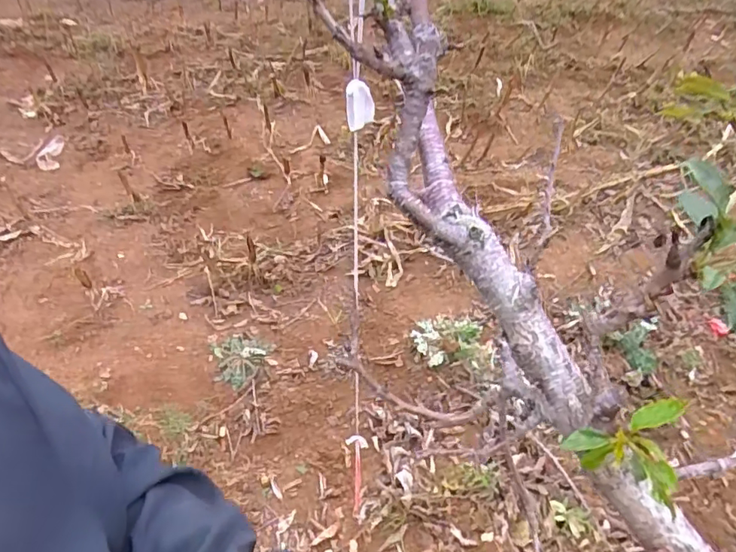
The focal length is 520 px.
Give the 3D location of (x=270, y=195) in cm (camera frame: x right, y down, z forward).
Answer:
(-44.7, -36.8, 238.4)

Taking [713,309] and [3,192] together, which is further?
[3,192]

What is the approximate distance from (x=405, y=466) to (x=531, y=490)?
35.3cm

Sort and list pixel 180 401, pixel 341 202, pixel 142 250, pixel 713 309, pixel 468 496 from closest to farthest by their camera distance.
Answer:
pixel 468 496, pixel 180 401, pixel 713 309, pixel 142 250, pixel 341 202

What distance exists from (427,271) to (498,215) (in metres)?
0.450

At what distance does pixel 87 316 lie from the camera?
1876mm

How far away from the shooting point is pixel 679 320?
1923 mm

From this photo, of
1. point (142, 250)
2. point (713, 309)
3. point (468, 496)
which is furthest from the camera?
point (142, 250)

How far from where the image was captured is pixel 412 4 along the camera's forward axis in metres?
0.427

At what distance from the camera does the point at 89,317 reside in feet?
6.133

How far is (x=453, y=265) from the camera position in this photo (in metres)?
2.113

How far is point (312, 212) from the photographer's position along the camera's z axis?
7.574ft

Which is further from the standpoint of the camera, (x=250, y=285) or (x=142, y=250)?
(x=142, y=250)

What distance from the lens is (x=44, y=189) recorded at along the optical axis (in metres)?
2.448

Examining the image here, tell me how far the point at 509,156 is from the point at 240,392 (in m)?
1.811

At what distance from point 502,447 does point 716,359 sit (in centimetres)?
86.4

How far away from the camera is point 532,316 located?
39.4 centimetres

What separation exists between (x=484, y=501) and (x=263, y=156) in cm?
186.1

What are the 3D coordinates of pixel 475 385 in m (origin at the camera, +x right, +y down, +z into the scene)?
(0.344, 0.351, 1.667)

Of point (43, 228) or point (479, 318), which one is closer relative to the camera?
point (479, 318)

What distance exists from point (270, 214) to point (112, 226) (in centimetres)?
72.3

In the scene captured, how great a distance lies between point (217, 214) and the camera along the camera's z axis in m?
2.331

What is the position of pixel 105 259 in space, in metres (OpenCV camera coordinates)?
(-1.079, -0.067, 2.138)
